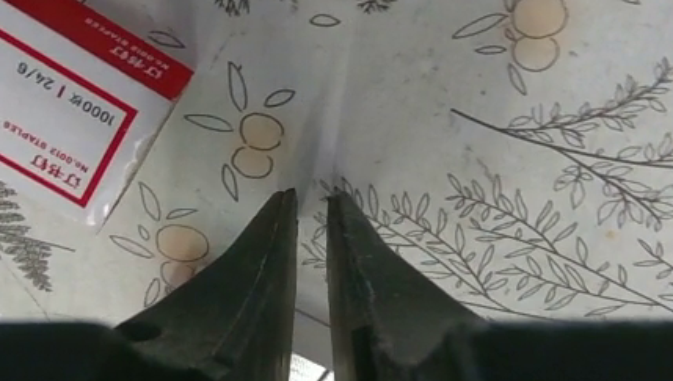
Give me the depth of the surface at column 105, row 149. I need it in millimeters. Around 131 millimeters.
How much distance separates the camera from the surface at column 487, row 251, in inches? Depth: 6.2 inches.
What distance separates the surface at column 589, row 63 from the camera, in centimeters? 13.2 centimeters, roughly.
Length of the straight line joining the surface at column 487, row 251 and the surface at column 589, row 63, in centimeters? About 4.8 centimeters apart.
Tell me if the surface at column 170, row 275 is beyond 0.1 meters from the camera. yes
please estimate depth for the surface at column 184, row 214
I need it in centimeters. It's roughly 15.8 centimeters from the lens.
